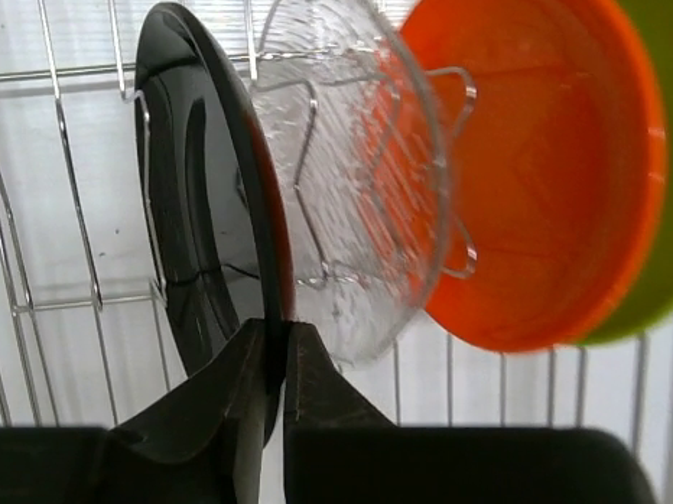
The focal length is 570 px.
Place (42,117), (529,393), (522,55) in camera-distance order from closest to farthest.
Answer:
(522,55) < (42,117) < (529,393)

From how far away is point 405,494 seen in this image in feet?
0.102

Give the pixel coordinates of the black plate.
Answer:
[197, 195]

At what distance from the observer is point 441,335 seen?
33.1 centimetres

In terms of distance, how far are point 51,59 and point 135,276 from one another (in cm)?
11.4

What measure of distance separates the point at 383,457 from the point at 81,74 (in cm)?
28.7

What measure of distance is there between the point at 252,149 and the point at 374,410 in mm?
73

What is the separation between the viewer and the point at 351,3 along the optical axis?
194mm

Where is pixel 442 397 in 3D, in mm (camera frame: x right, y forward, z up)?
(63, 340, -87)

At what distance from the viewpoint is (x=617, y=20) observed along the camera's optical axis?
0.170 m

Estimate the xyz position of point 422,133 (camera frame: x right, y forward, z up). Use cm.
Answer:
(2.7, 18.0, 3.7)

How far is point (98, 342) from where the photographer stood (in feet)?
0.988

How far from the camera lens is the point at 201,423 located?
0.259 ft

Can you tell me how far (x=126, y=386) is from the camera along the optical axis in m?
0.309

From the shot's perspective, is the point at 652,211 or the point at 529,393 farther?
the point at 529,393

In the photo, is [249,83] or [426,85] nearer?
[426,85]

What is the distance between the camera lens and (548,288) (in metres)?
0.208

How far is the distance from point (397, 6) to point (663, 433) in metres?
0.309
